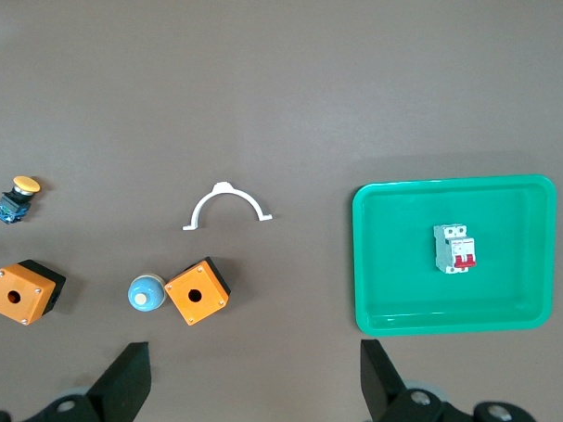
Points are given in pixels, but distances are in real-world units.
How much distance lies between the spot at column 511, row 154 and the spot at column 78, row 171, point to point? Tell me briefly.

Best guess: 737 millimetres.

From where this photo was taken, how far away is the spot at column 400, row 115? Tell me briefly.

About 598 millimetres.

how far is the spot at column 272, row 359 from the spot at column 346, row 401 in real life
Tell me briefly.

Somewhere around 160 millimetres.

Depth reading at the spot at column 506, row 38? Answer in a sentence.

The camera is 582 millimetres from the spot at column 506, row 38.

